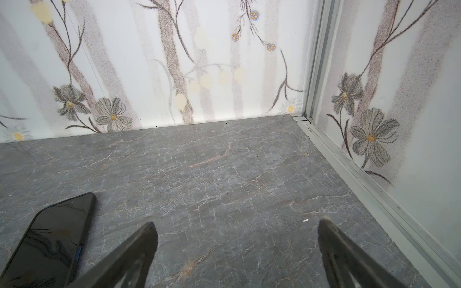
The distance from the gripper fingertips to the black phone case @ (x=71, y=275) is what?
The straight-line distance between the gripper tips and the black phone case is 0.233 m.
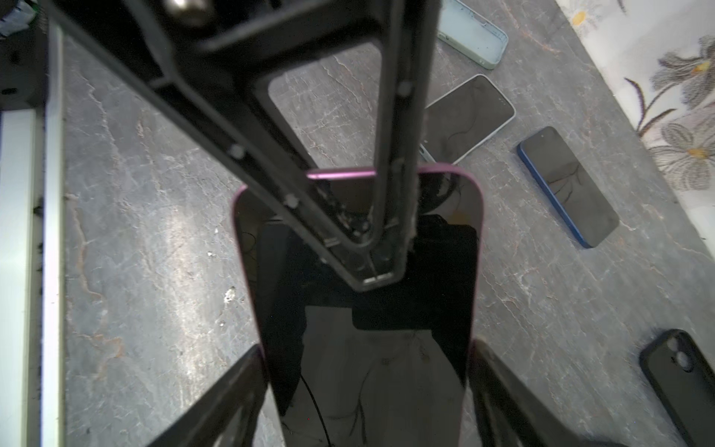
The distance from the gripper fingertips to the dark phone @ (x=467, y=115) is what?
The straight-line distance between the gripper tips and the dark phone @ (x=467, y=115) is 0.305 m.
